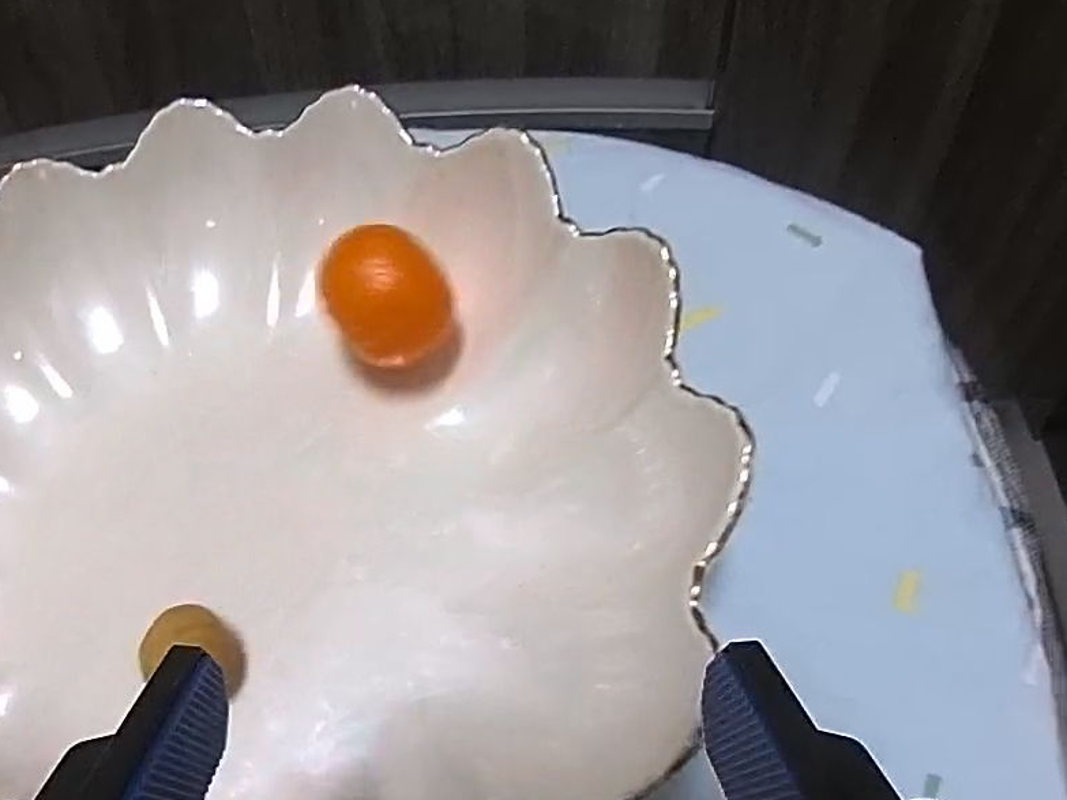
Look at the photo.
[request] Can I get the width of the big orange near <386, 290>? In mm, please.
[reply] It measures about 34 mm.
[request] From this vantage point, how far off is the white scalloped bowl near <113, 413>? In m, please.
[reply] That's 0.272 m.
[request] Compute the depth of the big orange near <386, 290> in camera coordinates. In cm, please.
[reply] That's 23.8 cm.
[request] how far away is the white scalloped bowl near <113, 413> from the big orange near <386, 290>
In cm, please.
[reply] Roughly 10.9 cm in a straight line.
